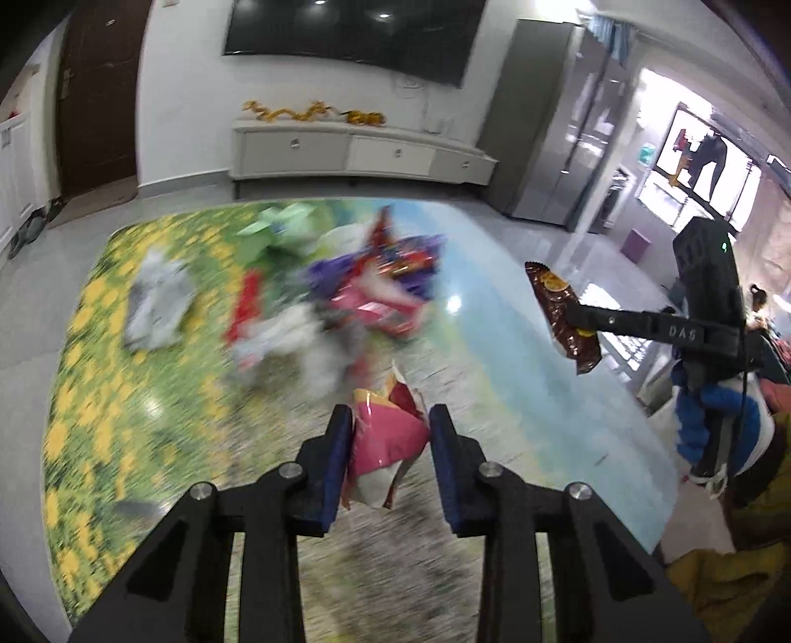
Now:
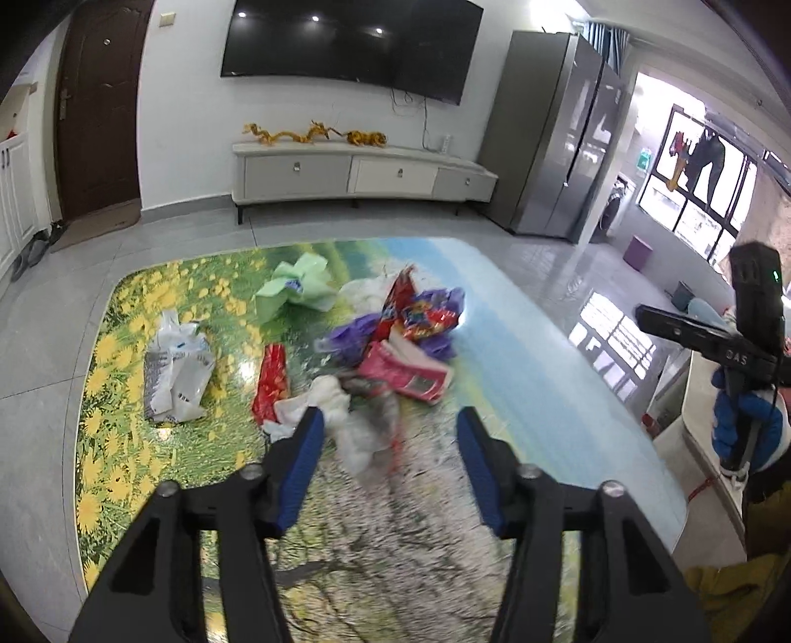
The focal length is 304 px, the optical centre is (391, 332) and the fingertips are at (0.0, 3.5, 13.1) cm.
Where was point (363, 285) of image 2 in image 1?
[345, 231]
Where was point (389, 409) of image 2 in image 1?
[359, 340]
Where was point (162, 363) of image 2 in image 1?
[143, 294]
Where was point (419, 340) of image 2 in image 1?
[394, 277]
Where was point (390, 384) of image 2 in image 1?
[362, 317]
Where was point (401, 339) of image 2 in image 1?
[375, 274]
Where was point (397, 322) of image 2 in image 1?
[372, 258]
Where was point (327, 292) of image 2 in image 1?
[309, 237]
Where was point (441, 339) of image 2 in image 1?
[417, 278]
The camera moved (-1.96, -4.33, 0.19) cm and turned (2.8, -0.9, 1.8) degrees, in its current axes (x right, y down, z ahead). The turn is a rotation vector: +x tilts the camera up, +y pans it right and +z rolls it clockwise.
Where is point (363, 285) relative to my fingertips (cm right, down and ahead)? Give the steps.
Same point in image 1: (345, 231)
Lens distortion: too large to triangulate
Depth ≈ 31.8 cm
Right of the camera = (x - centre x) × depth / focal length = (363 - 391) × 31.8 / 304 = -2.9 cm
Down from the camera = (y - centre y) × depth / focal length = (285 - 332) × 31.8 / 304 = -4.9 cm
From the fingertips = (right, down, depth) - fingertips = (-2.9, -4.9, 31.8) - (0.0, 3.5, 13.1) = (-2.9, -8.4, 18.7) cm
Between the fingers? no
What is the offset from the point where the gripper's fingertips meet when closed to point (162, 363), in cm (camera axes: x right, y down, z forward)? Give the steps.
Same point in image 1: (143, 294)
Lens distortion: too large to triangulate
Depth ≈ 19.6 cm
Right of the camera ≈ -18.7 cm
Down from the camera ≈ 2.5 cm
From the fingertips = (right, down, depth) - fingertips = (-18.7, 2.5, 19.6) - (0.0, 3.5, 13.1) = (-18.7, -1.0, 6.5) cm
Between the fingers? no
